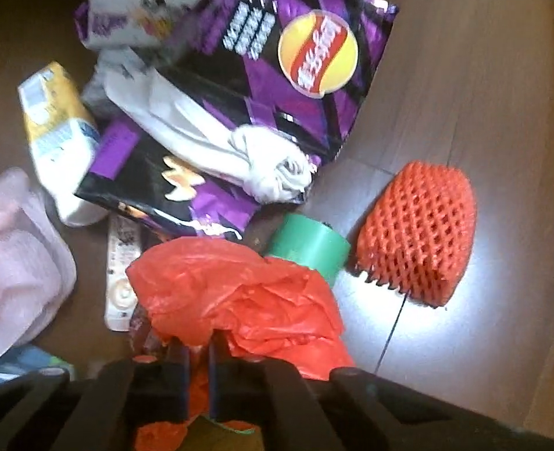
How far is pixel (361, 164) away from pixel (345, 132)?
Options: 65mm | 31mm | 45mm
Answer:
45mm
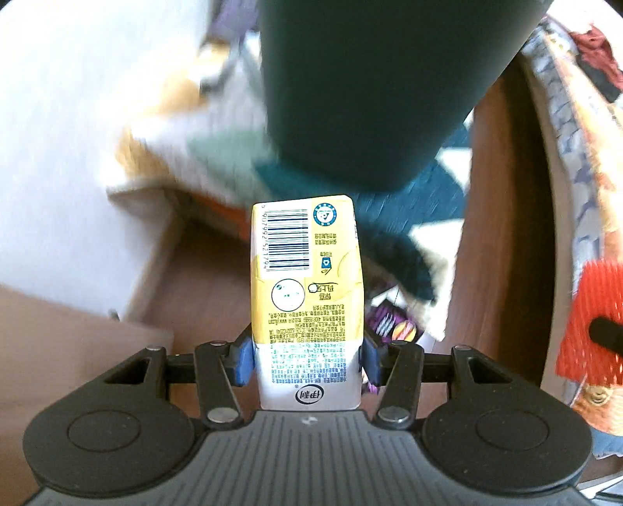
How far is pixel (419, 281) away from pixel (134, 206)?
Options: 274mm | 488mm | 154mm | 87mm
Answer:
488mm
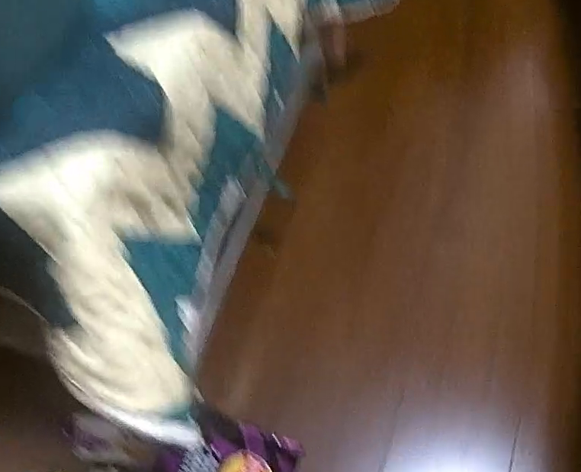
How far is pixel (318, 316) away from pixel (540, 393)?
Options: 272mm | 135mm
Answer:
272mm
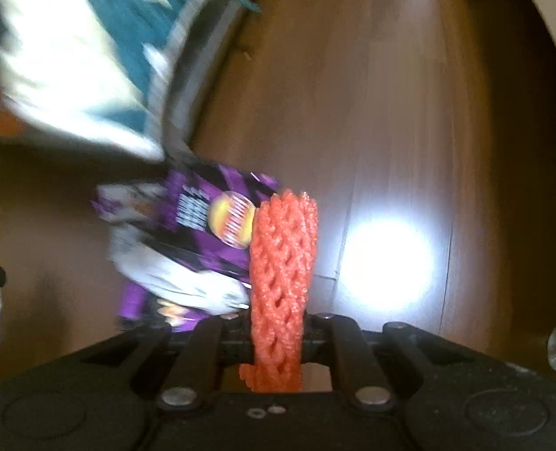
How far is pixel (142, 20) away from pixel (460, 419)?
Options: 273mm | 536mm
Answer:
273mm
